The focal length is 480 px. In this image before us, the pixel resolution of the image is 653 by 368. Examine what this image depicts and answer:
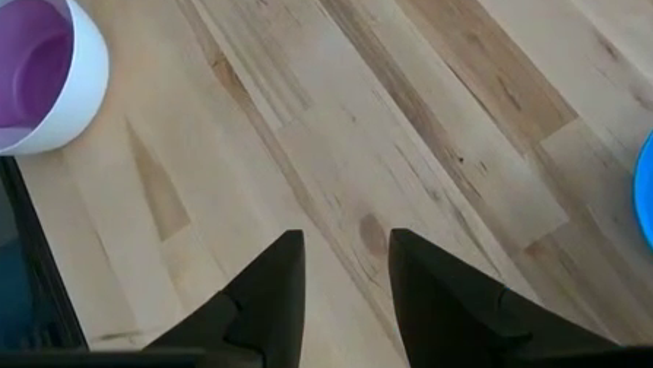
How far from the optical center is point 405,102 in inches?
13.54

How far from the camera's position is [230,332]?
0.06m

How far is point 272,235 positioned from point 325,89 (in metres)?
0.12

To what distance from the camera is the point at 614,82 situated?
12.06 inches

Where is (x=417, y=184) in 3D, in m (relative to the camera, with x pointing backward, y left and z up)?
(-0.334, -0.063, 0.000)

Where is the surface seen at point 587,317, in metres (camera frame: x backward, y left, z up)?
(-0.295, -0.158, -0.081)

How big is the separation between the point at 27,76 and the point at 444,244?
0.42 metres

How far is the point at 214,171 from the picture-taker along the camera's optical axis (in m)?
0.38

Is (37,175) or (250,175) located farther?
(37,175)

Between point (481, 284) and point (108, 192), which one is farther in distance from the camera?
point (108, 192)

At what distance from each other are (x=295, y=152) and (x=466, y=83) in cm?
13.3

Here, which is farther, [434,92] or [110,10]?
[110,10]

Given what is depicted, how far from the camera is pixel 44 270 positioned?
16.53 inches

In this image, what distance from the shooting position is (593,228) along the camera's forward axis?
30.0 centimetres

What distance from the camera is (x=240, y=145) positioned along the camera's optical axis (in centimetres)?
37.9

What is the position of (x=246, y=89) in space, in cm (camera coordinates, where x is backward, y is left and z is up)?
(-38.4, 6.6, 7.7)

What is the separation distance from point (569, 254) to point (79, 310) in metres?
0.38

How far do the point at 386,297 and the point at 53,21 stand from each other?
1.270 feet

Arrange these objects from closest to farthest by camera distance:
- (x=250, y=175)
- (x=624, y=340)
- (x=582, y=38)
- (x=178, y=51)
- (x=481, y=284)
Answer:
(x=481, y=284) → (x=624, y=340) → (x=582, y=38) → (x=250, y=175) → (x=178, y=51)

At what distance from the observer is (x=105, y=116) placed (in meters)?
0.42

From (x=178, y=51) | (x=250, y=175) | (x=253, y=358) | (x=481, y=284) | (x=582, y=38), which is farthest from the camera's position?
(x=178, y=51)

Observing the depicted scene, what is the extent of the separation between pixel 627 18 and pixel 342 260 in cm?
24.7

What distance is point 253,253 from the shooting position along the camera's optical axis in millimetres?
363
